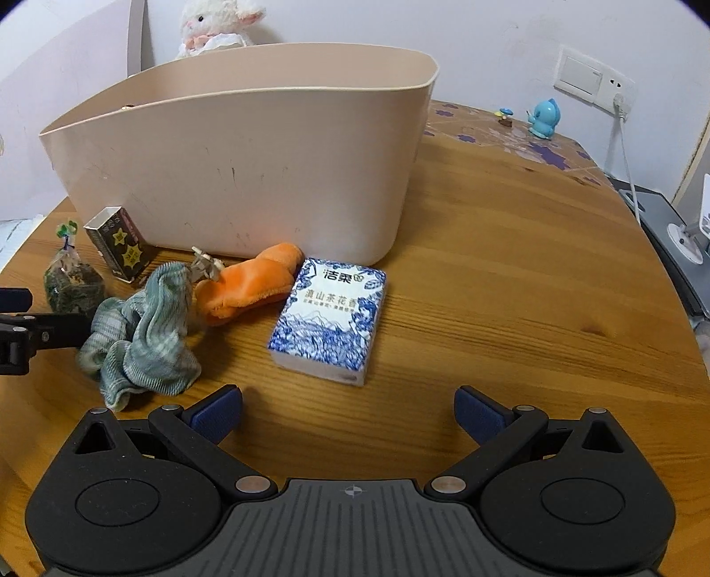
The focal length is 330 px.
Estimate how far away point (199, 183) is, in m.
0.149
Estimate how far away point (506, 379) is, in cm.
16.4
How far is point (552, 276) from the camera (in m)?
0.215
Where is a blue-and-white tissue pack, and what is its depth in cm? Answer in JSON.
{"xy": [330, 320], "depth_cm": 15.7}
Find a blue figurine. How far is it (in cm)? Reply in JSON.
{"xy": [543, 118], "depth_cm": 38.9}
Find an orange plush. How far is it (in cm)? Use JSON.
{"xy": [249, 284], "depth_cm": 15.8}
